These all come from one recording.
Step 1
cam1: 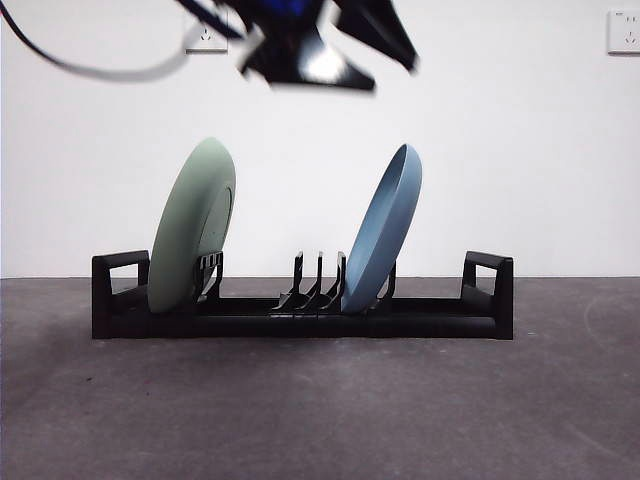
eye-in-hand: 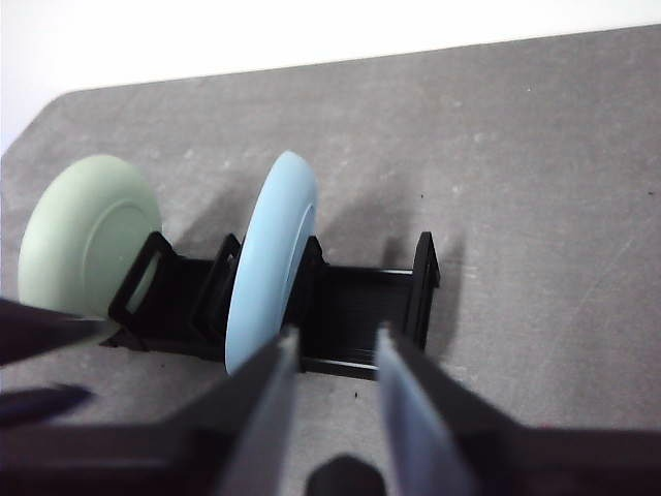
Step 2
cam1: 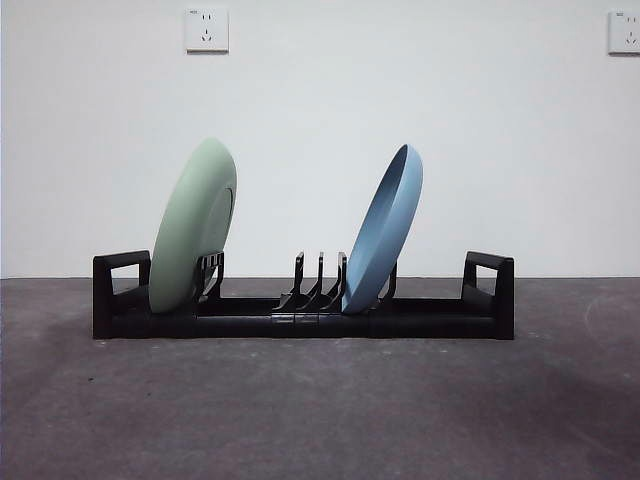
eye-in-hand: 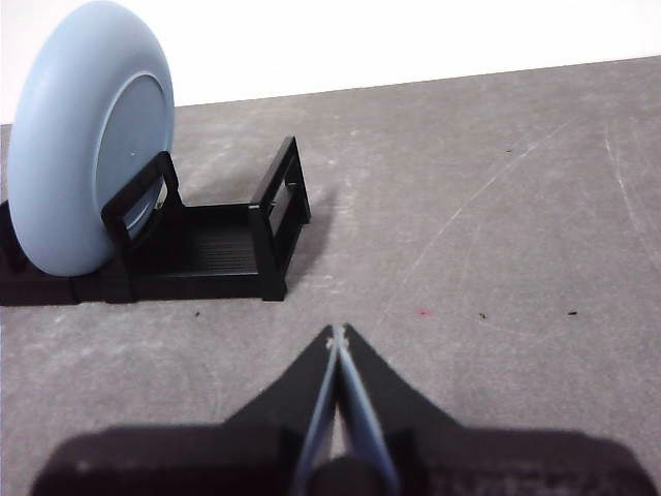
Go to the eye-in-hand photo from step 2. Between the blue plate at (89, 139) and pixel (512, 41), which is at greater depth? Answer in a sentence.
Comparing how far the blue plate at (89, 139) and pixel (512, 41) are from the camera, the farther is pixel (512, 41).
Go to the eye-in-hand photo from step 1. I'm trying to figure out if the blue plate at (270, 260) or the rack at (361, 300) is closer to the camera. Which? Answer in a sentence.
Looking at the blue plate at (270, 260) and the rack at (361, 300), the camera sits closer to the blue plate.
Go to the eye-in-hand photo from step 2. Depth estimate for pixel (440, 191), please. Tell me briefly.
Pixel (440, 191) sits 43.4 centimeters from the camera.
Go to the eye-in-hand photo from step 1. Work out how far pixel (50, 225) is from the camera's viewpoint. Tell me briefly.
The camera sees pixel (50, 225) at a depth of 38.4 centimeters.
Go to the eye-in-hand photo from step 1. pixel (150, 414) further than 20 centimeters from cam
yes
